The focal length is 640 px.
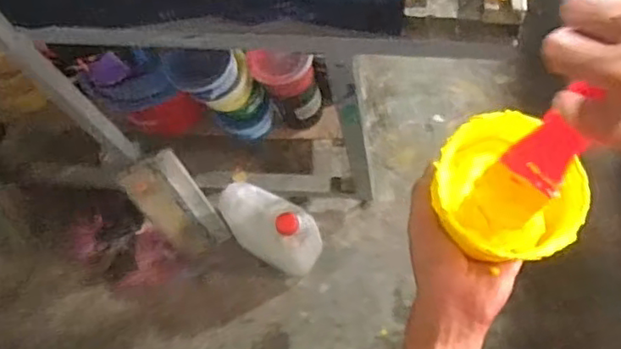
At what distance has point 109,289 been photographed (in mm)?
1470

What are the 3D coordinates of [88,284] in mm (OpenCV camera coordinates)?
(-469, 236, 1472)

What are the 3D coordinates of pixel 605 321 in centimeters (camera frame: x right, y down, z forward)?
(64.2, 31.8, 131.3)

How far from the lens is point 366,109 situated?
1.584m

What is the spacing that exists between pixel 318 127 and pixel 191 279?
0.438 m

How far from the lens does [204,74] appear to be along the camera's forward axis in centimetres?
115.0

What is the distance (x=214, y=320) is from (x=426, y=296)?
1.003 m

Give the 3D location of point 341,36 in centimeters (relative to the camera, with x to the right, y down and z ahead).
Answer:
(4.5, -17.9, 81.5)

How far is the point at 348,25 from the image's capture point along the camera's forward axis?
0.808 metres

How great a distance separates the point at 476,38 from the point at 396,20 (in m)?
0.104

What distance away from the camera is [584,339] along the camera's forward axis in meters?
1.313

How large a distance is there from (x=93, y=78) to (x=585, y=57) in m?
1.097

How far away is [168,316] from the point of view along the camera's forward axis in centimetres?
145.4

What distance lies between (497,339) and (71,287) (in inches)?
36.56

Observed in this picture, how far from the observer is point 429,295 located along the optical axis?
0.505 meters

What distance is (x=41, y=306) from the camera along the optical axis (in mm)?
1472

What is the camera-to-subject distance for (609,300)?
1317mm

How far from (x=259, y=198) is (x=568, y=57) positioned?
1026mm
